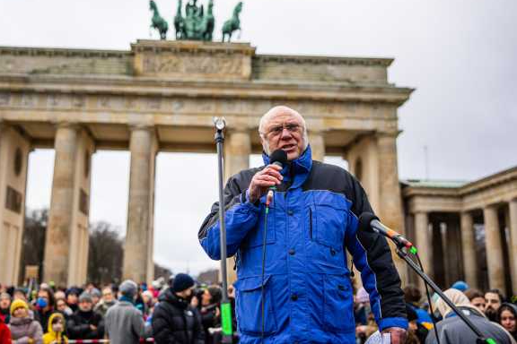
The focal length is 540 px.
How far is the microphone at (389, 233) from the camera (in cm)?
315.8
